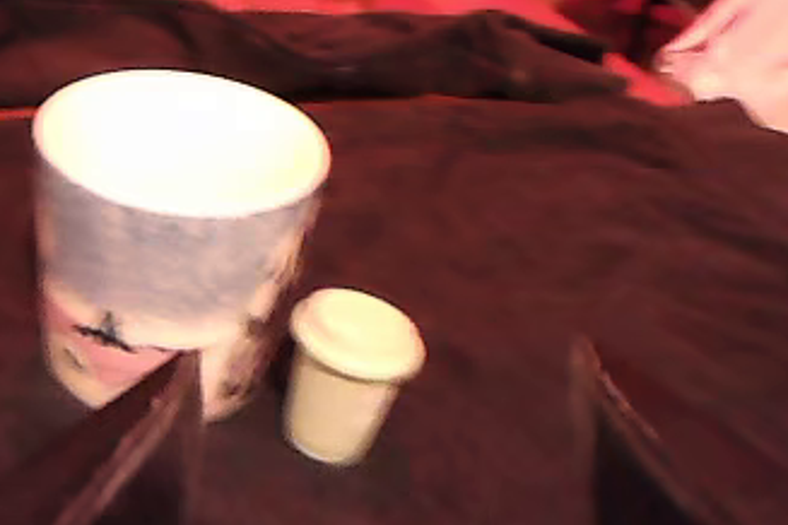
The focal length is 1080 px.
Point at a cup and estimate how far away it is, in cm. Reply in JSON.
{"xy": [179, 179], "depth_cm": 35.2}
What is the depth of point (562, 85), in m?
0.563
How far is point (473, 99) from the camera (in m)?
0.537
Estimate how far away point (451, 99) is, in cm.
53.2
